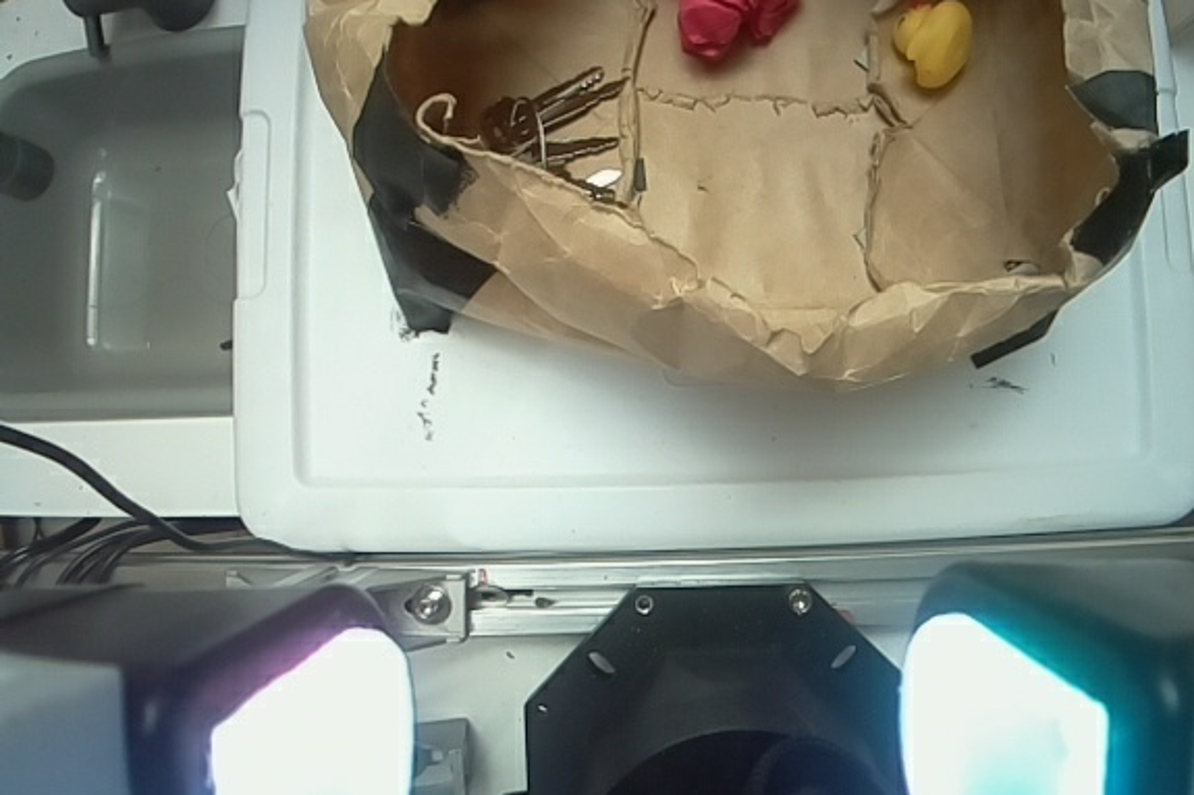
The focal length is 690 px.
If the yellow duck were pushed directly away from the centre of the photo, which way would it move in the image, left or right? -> Right
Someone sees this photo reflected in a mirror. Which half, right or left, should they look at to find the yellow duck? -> Left
